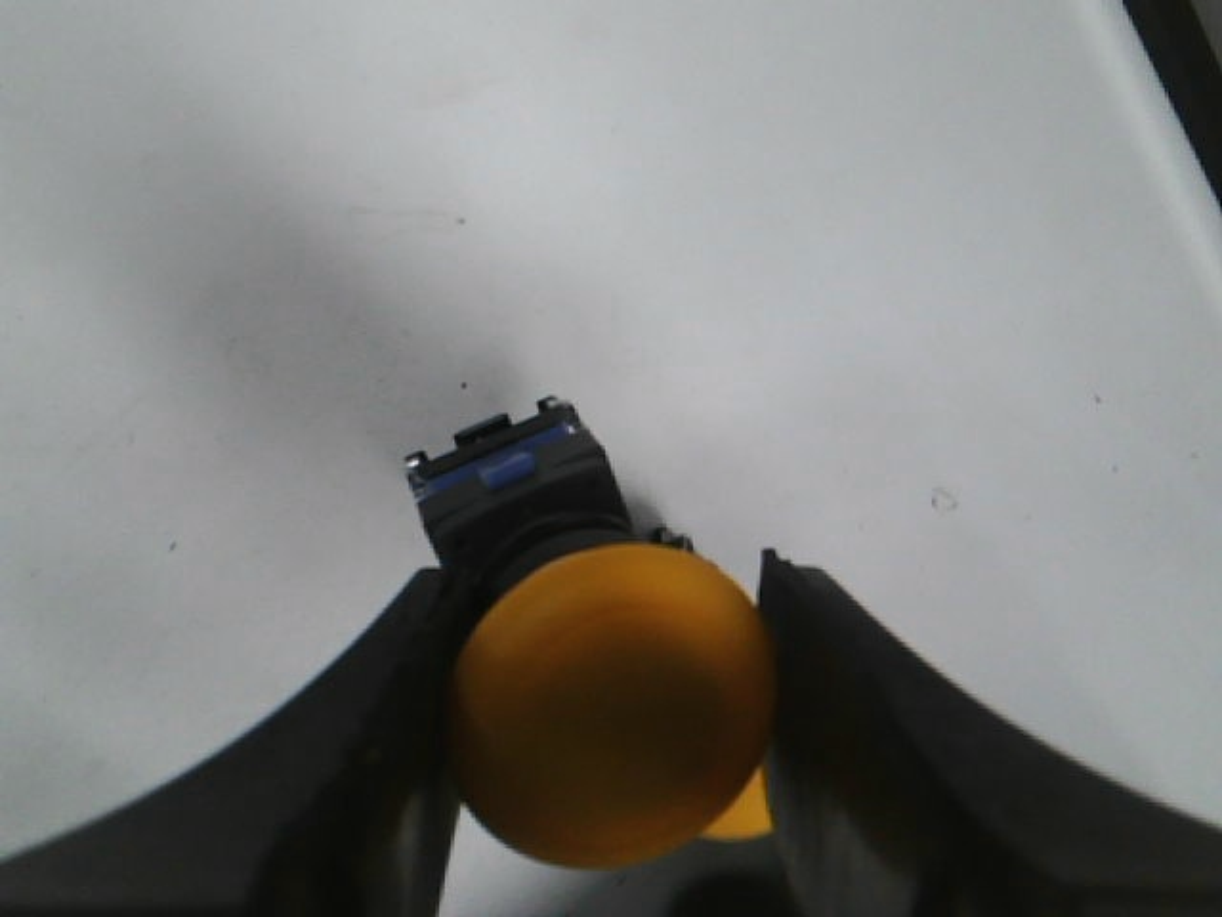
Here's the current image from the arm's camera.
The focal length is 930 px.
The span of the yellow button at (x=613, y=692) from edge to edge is 3.7 centimetres.
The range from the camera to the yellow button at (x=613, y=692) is 10.2 centimetres.
